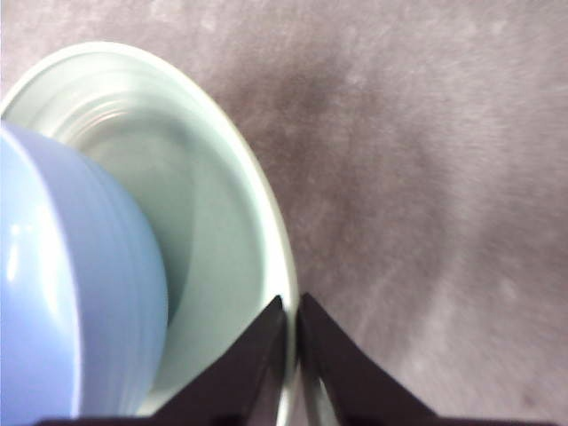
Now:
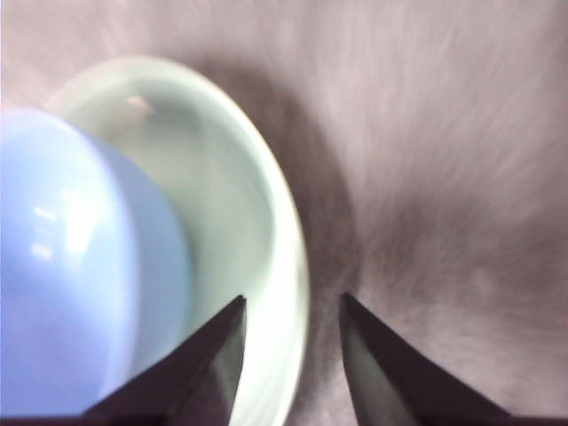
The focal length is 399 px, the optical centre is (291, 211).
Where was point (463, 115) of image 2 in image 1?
[495, 158]
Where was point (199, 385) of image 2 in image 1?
on the gripper
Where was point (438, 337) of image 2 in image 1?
[461, 333]
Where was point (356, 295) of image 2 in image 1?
[394, 295]
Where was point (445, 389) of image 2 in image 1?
on the gripper
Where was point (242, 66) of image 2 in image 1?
[312, 100]
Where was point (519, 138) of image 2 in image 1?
[538, 181]
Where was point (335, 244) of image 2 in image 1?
[379, 251]
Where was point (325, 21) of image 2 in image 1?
[386, 72]
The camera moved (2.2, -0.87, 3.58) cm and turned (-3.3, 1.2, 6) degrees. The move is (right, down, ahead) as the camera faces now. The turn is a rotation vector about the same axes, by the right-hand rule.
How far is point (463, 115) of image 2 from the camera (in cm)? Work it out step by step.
In image 1: (495, 158)
Lens distortion: small
With the camera's turn undone = (495, 158) rotated by (3.3, -1.2, -6) degrees = (479, 114)
Parallax in x = 479 − 463 = 16 px
Pixels from centre = 479 − 291 = 188 px
Depth = (focal length × move right − pixels from centre × move ahead) ÷ parallax = (399 × 2.2 − 188 × 3.58) ÷ 16 = (877.8 − 673.04) ÷ 16 = 204.76 ÷ 16 = 12.8 cm
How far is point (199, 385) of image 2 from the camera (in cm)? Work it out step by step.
In image 1: it moves with the camera, so can't triangulate
Estimated depth ≈ 7.8 cm
